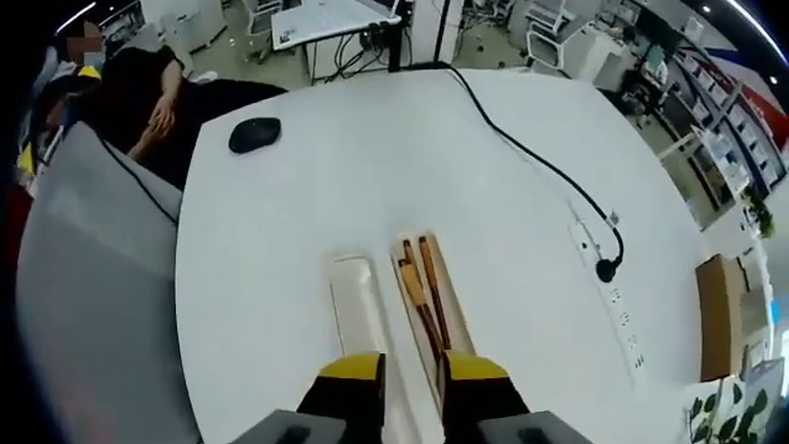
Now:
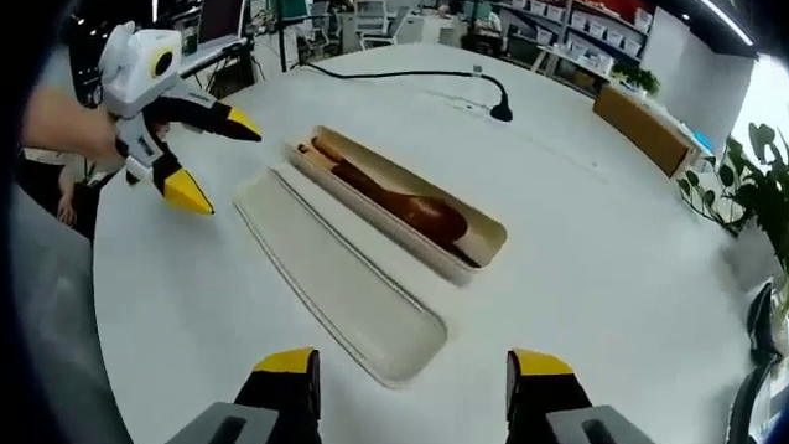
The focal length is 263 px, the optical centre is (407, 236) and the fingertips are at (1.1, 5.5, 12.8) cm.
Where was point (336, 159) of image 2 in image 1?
[429, 285]
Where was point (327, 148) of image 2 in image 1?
[428, 261]
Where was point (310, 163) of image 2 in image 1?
[403, 281]
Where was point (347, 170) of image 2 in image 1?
[428, 318]
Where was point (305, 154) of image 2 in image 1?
[403, 268]
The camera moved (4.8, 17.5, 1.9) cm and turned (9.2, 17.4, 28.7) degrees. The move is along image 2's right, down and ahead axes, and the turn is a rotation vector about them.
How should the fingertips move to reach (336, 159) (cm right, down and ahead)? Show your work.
Same point in image 1: (429, 285)
Lens distortion: small
Without the rotation = (429, 285) rotated by (-9.2, -17.4, -28.7) degrees = (384, 332)
Parallax in y = 332 - 159 = 173 px
Pixels from centre = 332 - 236 = 96 px
Depth = (focal length · move down - pixels from centre · move ahead) / parallax = (263 · 17.5 - 96 · 1.9) / 173 = (4602.5 - 182.4) / 173 = 4420.1 / 173 = 25.5 cm
Right of the camera ≈ -7.3 cm
Down from the camera ≈ -7.9 cm
Offset = (right, down, depth) - fingertips = (-7.3, -7.9, 25.5) - (1.1, 5.5, 12.8) = (-8.4, -13.4, 12.7) cm
Between the fingers? no
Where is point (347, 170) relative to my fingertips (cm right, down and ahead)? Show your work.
Same point in image 1: (428, 318)
Lens distortion: small
Without the rotation = (428, 318) rotated by (-9.2, -17.4, -28.7) degrees = (400, 364)
Parallax in y = 364 - 170 = 194 px
Pixels from centre = 364 - 236 = 128 px
Depth = (focal length · move down - pixels from centre · move ahead) / parallax = (263 · 17.5 - 128 · 1.9) / 194 = (4602.5 - 243.2) / 194 = 4359.3 / 194 = 22.5 cm
Right of the camera ≈ -5.3 cm
Down from the camera ≈ -5.9 cm
Offset = (right, down, depth) - fingertips = (-5.3, -5.9, 22.5) - (1.1, 5.5, 12.8) = (-6.4, -11.4, 9.7) cm
Between the fingers? no
